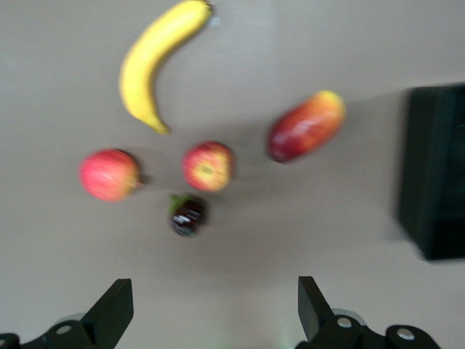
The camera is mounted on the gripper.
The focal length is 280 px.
> If your eyes travel up the frame, which of the banana or the red apple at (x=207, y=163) is the final one they meet?
(A) the red apple
(B) the banana
B
> Suppose a hand presses on the camera-view right side of the banana and shoves it sideways; will the banana go away from the gripper or toward the gripper?
(A) away from the gripper
(B) toward the gripper
A
